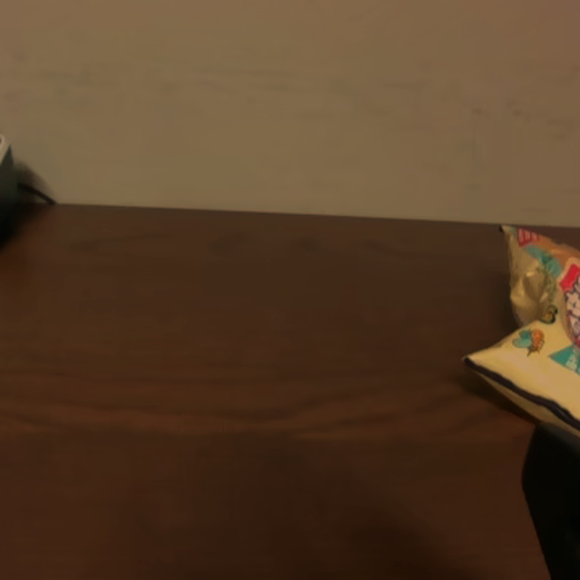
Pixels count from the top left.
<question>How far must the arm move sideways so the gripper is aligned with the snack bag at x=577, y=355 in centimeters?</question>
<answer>19.8 cm to the right.</answer>
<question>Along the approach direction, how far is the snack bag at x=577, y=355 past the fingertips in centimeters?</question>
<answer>20.0 cm.</answer>
